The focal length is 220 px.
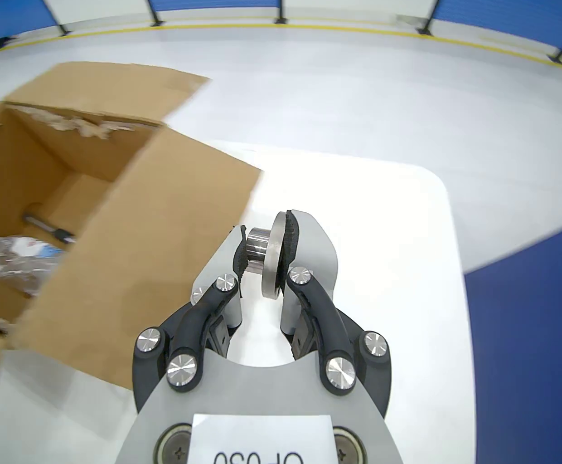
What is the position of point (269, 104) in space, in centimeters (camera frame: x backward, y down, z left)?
(-145.7, -87.3, 8.9)

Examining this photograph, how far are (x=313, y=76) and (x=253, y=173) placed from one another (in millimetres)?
1790

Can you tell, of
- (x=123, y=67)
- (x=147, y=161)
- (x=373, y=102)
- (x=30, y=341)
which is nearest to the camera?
(x=30, y=341)

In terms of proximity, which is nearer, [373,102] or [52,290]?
[52,290]

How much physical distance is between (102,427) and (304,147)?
4.337 ft

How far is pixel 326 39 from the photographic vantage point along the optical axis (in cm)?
188.9

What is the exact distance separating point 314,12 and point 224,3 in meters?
0.94

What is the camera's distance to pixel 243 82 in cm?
157.3

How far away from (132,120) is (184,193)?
0.399ft

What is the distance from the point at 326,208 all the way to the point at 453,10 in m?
2.96

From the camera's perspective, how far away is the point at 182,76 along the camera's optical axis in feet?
0.89

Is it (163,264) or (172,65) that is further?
(172,65)

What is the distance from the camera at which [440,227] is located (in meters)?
0.35

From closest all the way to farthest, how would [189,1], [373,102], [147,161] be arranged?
[147,161] → [373,102] → [189,1]

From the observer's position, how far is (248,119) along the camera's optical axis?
4.563 feet

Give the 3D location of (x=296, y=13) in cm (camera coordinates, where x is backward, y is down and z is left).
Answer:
(-202.3, -221.2, -15.4)

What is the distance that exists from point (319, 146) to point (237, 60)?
1.19 meters

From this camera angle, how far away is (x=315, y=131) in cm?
134.1

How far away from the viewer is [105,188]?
39.2cm

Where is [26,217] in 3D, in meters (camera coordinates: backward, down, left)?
(-0.342, -0.024, 0.451)

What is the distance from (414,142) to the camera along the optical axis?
4.299 feet

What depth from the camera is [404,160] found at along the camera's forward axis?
124.4 centimetres
